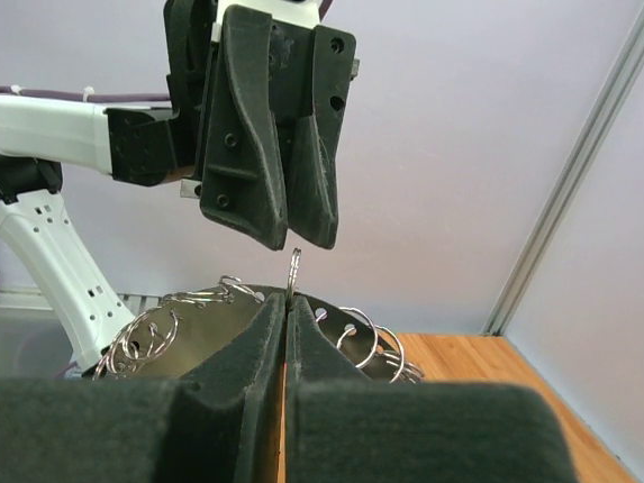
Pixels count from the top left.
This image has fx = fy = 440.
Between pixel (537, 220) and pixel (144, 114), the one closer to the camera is pixel (144, 114).
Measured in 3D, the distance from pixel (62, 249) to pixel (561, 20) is 0.824 m.
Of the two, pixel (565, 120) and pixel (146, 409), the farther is pixel (565, 120).
